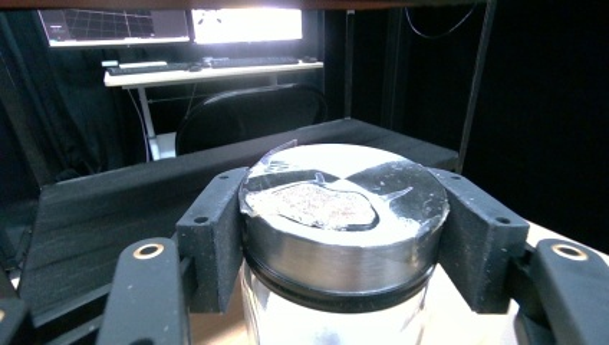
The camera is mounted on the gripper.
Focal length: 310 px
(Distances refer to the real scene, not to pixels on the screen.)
The spot at (138,124) to the spot at (483,163), how far?
1.89 metres
Depth estimate for the spot at (163,121), please.
1.87 metres
In this image, is the spot at (537,69) over 0.5 metres away from the camera? (Y/N)
Y
I need the depth offset of the spot at (46,108) relative to the spot at (483,163), please.
0.46 metres
